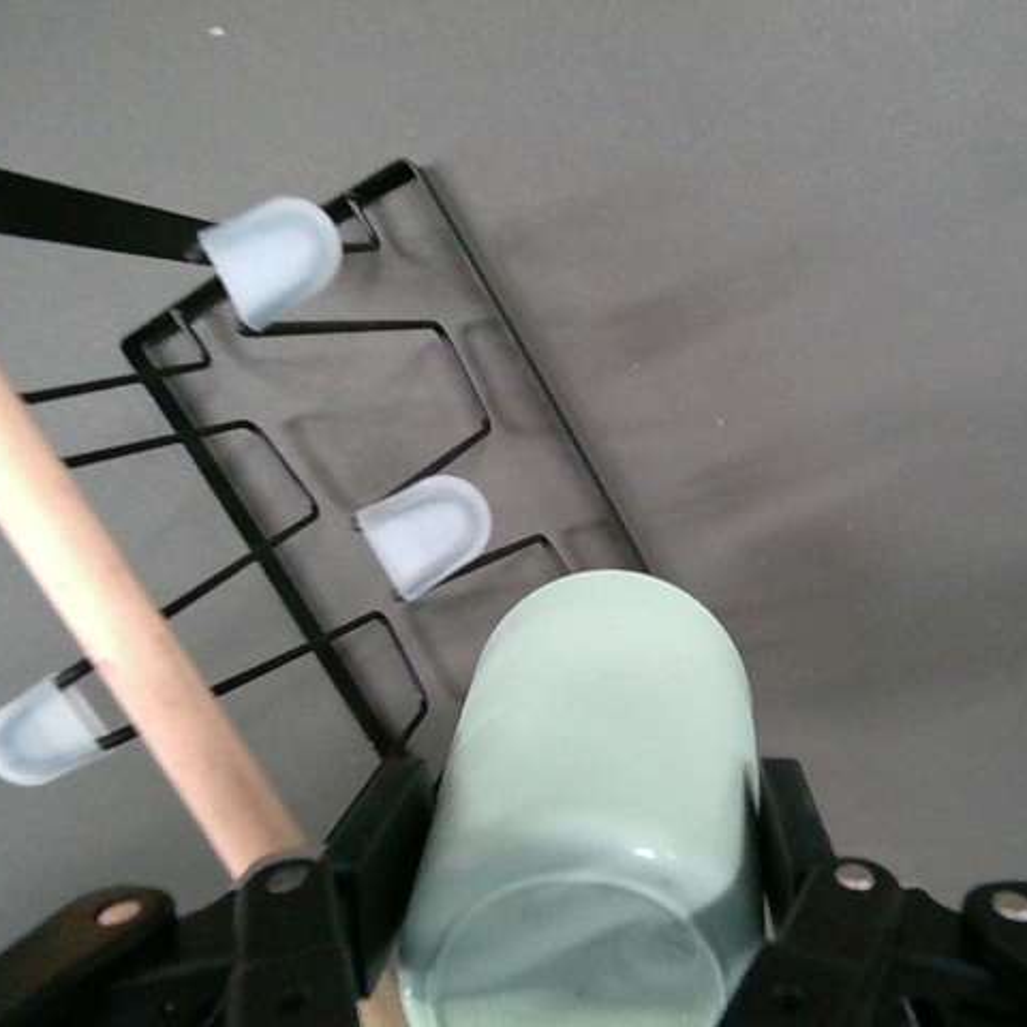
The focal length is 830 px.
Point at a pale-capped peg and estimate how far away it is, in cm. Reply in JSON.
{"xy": [428, 538], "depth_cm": 17.3}
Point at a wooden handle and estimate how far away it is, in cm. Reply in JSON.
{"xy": [90, 610], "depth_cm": 15.2}
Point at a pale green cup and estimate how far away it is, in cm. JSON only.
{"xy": [585, 814], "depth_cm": 12.5}
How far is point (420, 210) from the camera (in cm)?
30.5
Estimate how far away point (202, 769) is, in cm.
15.6
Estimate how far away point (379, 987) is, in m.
0.153
